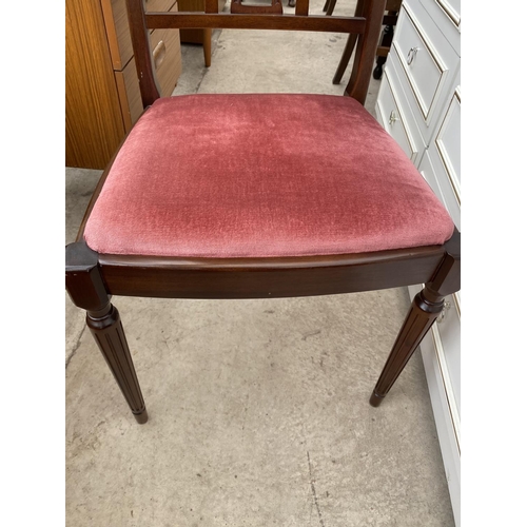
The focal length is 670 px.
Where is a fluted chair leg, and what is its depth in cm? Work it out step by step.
Pixel: (117, 356)
Opposite edges: (99, 310), (143, 423)
Size in the image = √((143 - 99)² + (423 - 310)²) = 121 px
Physical size ≈ 18.6 cm
Distance from the camera = focal length × physical size / size in the image = 670 × 18.6 / 121 = 103.0 cm
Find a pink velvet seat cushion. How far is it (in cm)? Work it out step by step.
Pixel: (261, 182)
Opposite edges: (106, 179), (432, 192)
Size in the image = √((432 - 106)² + (192 - 179)²) = 326 px
Physical size ≈ 47.3 cm
Distance from the camera = focal length × physical size / size in the image = 670 × 47.3 / 326 = 97.2 cm
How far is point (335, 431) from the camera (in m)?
1.25
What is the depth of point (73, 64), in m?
1.38
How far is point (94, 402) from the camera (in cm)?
127.4
